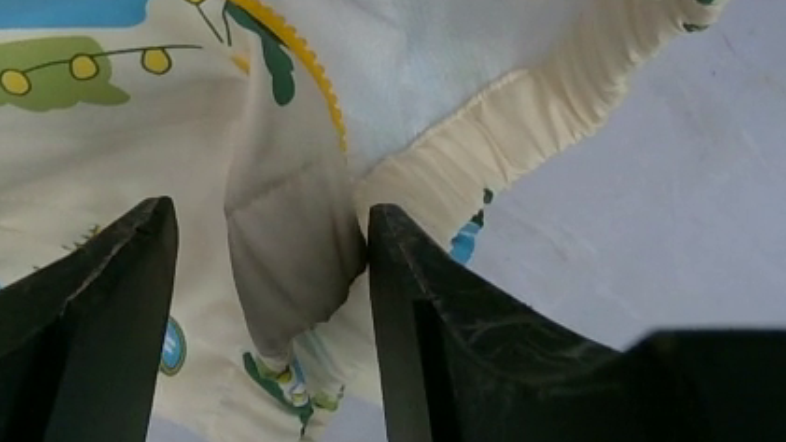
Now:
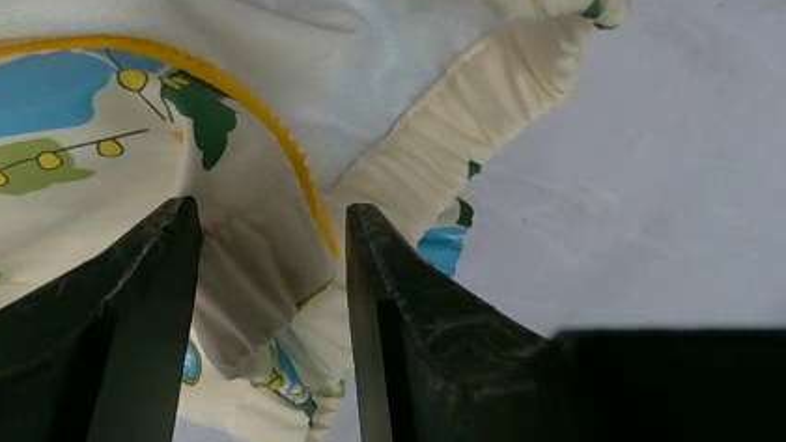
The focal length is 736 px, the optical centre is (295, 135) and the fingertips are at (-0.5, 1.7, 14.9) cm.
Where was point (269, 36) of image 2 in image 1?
[319, 10]
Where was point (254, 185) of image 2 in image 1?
[294, 154]
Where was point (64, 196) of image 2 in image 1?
[86, 123]
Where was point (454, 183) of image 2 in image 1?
[473, 203]
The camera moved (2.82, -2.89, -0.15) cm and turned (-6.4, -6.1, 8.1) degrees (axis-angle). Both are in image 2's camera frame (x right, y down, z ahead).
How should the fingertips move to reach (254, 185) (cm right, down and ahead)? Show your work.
Match in image 1: (294, 154)
Lens distortion: small
Without the rotation = (294, 154) rotated by (6.4, 6.1, -8.1) degrees = (369, 66)
Disparity in y = 66 - 185 = -119 px
Pixels from centre = 66 - 135 = -69 px
Depth = (focal length * move down - pixels from centre * move ahead) / disparity = (736 * (-2.89) - (-69) * (-0.15)) / (-119) = (-2127.04 - 10.35) / (-119) = -2137.39 / (-119) = 18.0 cm
Right of the camera = (x - centre x) * depth / focal length = (254 - 295) * 18.0 / 736 = -1.0 cm
Down from the camera = (y - centre y) * depth / focal length = (185 - 135) * 18.0 / 736 = 1.2 cm
Offset = (right, down, depth) - fingertips = (-1.0, 1.2, 18.0) - (-0.5, 1.7, 14.9) = (-0.5, -0.5, 3.1) cm
Between the fingers? no
